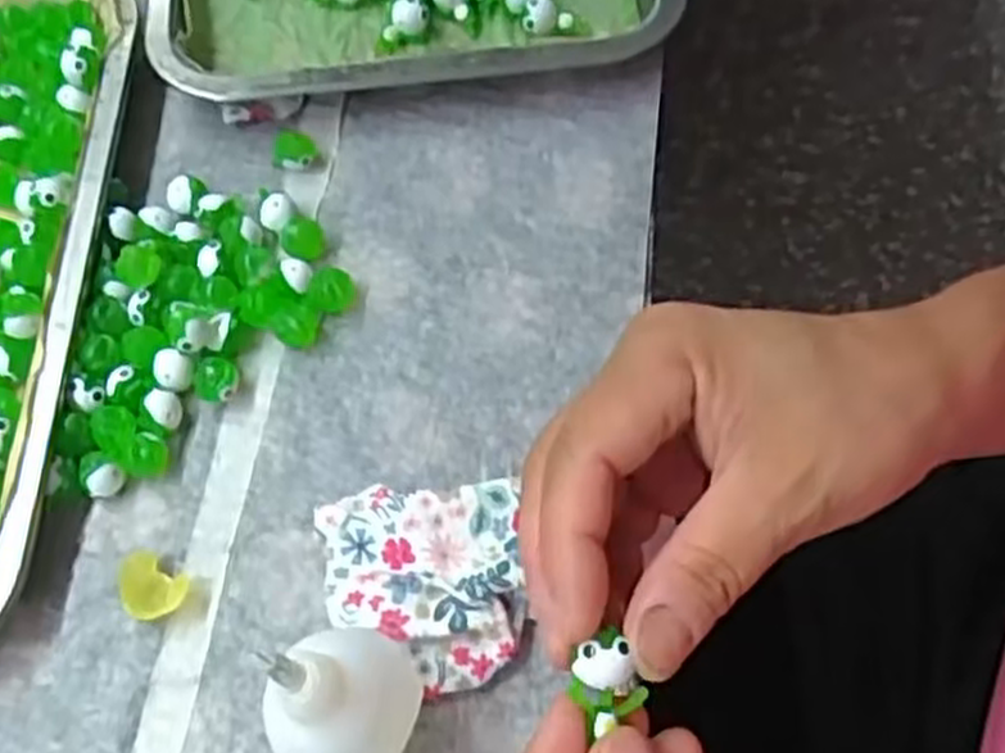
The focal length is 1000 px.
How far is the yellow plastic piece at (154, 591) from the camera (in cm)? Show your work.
Endpoints: (117, 587), (192, 587)
Physical span ≈ 2.4 cm
Span in the image = 192 - 117 = 75 px
Distance from the camera = focal length × physical span / span in the image = 1000 × 2.4 / 75 = 32.0 cm
